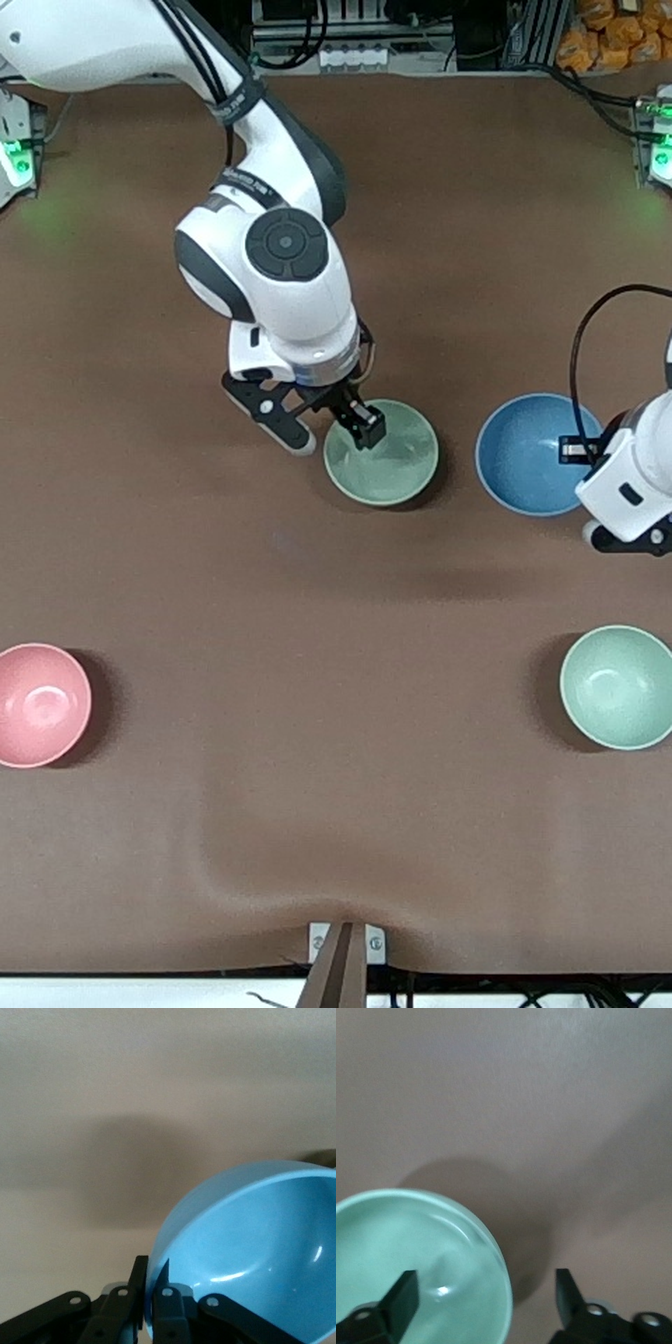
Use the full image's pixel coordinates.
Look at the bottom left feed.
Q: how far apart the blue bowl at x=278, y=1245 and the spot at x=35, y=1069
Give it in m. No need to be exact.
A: around 0.25 metres
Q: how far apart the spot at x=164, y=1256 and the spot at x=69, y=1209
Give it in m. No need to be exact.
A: around 0.23 metres
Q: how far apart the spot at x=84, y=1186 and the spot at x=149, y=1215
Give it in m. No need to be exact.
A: around 0.08 metres
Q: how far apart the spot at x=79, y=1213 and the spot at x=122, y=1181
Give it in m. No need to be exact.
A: around 0.07 metres
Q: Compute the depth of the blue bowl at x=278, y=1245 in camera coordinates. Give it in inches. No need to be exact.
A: around 7 inches
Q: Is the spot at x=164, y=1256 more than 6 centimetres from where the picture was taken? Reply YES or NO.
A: YES
